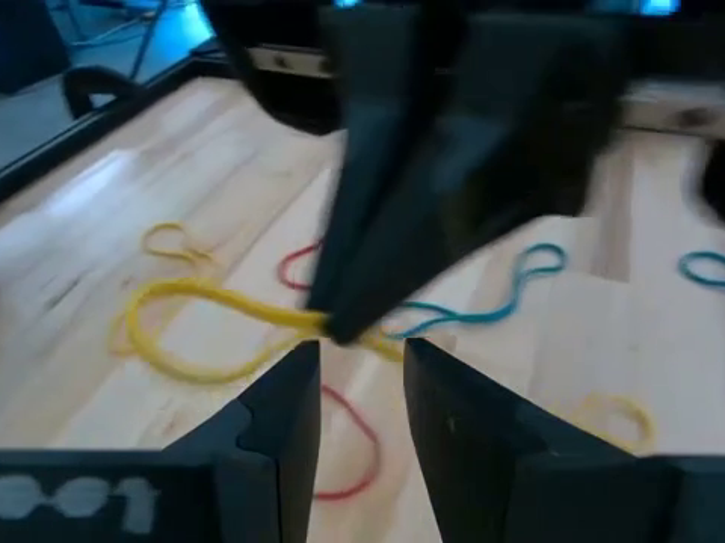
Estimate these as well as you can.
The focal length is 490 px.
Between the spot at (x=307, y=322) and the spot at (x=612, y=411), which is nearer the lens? I'd say the spot at (x=307, y=322).
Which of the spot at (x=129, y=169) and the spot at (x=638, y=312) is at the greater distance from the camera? I'd go with the spot at (x=129, y=169).
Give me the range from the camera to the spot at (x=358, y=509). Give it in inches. 8.5 inches or so.
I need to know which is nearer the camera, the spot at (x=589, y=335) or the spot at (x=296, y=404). It's the spot at (x=296, y=404).
